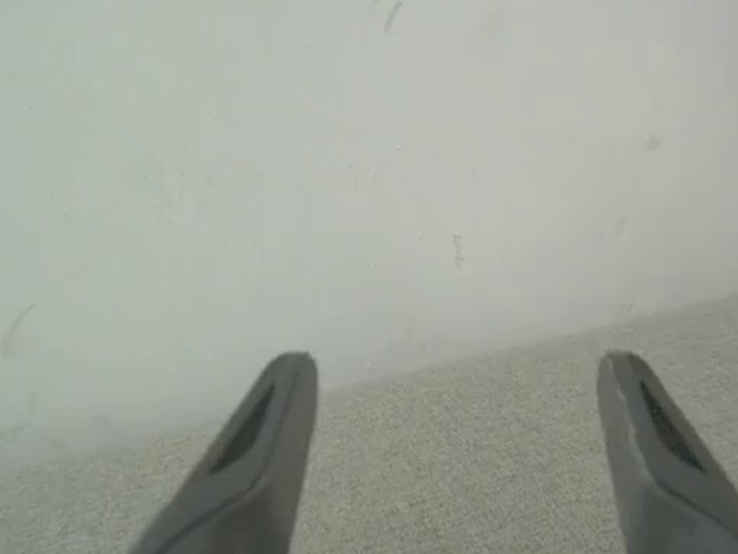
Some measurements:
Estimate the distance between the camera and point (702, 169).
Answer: 42.1 centimeters
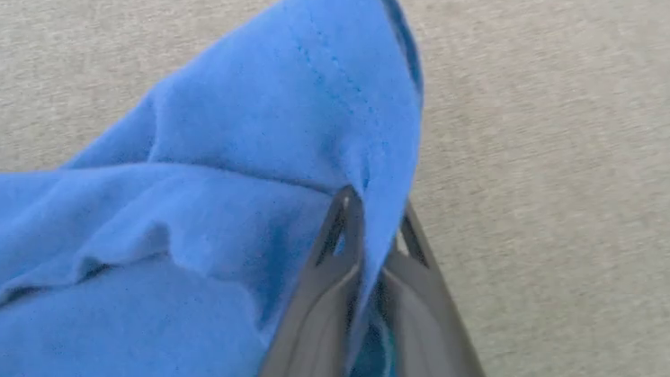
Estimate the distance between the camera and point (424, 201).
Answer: 16.6 centimeters
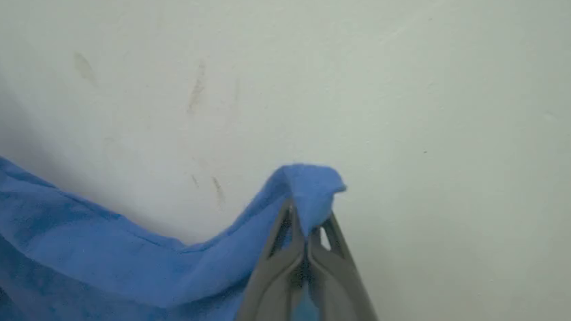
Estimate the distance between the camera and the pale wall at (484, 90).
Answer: 14.8 centimeters
